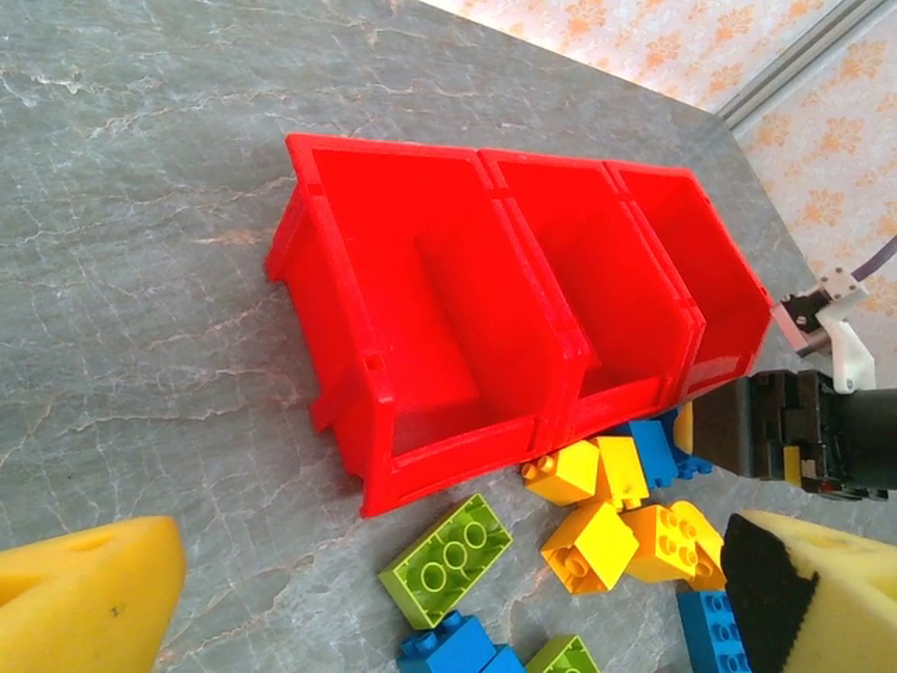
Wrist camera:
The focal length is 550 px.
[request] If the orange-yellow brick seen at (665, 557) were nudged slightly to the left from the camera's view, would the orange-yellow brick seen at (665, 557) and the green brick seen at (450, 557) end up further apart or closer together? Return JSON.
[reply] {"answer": "closer together"}
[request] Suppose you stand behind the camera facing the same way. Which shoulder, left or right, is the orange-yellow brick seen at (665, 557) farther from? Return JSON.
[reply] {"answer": "left"}
